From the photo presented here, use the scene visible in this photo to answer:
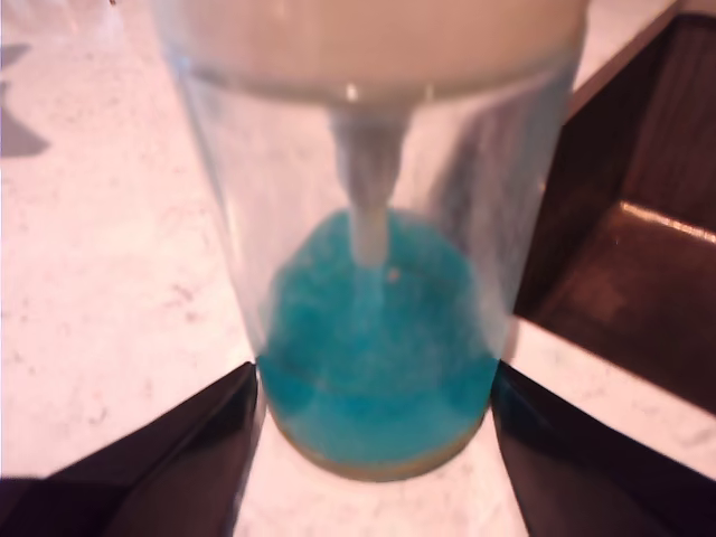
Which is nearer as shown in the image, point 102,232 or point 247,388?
point 247,388

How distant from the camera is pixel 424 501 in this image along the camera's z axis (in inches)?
4.65

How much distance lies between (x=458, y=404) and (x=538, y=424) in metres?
0.022

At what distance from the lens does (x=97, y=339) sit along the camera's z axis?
155 mm

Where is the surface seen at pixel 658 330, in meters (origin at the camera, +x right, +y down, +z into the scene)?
(0.244, 0.052, 0.426)

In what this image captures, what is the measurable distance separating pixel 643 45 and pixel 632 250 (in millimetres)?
203

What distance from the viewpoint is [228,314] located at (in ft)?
0.527

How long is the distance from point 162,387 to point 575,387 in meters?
0.113

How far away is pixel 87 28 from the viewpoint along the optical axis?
0.348m

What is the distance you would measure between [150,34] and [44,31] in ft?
0.259

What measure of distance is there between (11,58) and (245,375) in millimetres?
314

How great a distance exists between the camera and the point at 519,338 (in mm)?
150

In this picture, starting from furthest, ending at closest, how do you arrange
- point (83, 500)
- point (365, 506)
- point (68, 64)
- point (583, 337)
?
point (583, 337), point (68, 64), point (365, 506), point (83, 500)

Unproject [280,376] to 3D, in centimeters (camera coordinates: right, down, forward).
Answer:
(-2.0, 2.6, 12.2)

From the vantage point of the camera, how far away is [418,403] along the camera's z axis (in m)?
0.112

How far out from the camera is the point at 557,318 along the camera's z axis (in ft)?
1.439

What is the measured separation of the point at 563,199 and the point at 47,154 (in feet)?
1.050

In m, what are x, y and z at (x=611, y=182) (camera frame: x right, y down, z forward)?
(0.231, -0.080, 0.480)

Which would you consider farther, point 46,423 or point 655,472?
point 46,423

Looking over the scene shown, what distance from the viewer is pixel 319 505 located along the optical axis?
0.388ft

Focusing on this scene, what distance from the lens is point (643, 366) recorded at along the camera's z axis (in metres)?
0.403

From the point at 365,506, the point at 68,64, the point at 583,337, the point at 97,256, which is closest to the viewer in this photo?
the point at 365,506

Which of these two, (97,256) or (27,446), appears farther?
(97,256)
